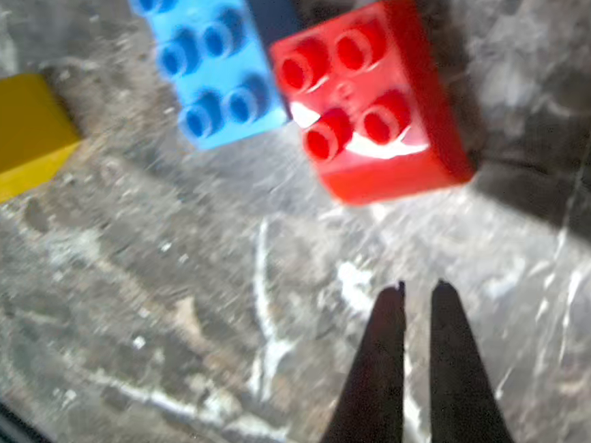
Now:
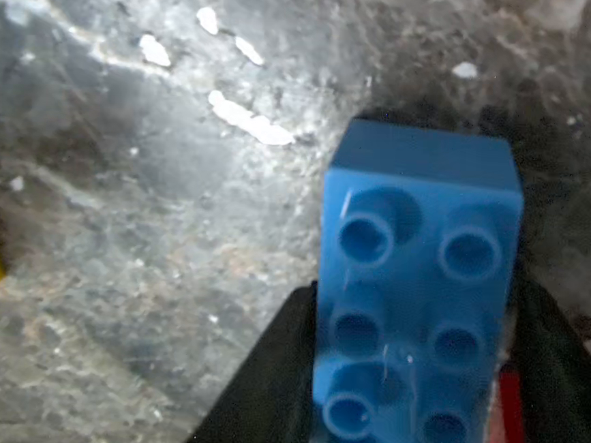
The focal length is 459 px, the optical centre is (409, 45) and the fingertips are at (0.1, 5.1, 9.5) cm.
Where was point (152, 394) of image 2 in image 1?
[169, 189]
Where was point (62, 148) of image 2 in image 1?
[71, 38]
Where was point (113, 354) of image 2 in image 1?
[141, 168]
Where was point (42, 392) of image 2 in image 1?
[126, 217]
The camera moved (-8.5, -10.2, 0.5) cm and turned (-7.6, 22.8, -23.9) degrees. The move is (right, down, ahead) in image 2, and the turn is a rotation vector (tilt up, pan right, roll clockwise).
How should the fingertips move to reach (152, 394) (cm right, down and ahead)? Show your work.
Same point in image 1: (169, 189)
Lens distortion: small
With the camera's turn undone = (169, 189) rotated by (7.6, -22.8, 23.9) degrees = (-178, -27)
Disparity in y = -27 - 394 = -421 px
Pixels from centre = -27 - 45 = -72 px
Depth = (focal length × move down - pixels from centre × move ahead) / disparity = (459 × (-10.2) - (-72) × 0.5) / (-421) = (-4681.8 - (-36)) / (-421) = -4645.8 / (-421) = 11.0 cm
Right of the camera ≈ -6.2 cm
Down from the camera ≈ 7.8 cm
From the fingertips = (right, down, depth) - fingertips = (-6.2, 7.8, 11.0) - (0.1, 5.1, 9.5) = (-6.3, 2.7, 1.5) cm
Between the fingers? no
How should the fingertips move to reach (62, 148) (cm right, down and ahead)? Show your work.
Same point in image 1: (71, 38)
Lens distortion: small
With the camera's turn undone = (71, 38) rotated by (7.6, -22.8, 23.9) degrees = (-304, -319)
Disparity in y = -319 - 148 = -467 px
Pixels from centre = -319 - 45 = -364 px
Depth = (focal length × move down - pixels from centre × move ahead) / disparity = (459 × (-10.2) - (-364) × 0.5) / (-467) = (-4681.8 - (-182)) / (-467) = -4499.8 / (-467) = 9.6 cm
Right of the camera ≈ -7.3 cm
Down from the camera ≈ 2.0 cm
From the fingertips = (right, down, depth) - fingertips = (-7.3, 2.0, 9.6) - (0.1, 5.1, 9.5) = (-7.4, -3.1, 0.1) cm
Between the fingers? no
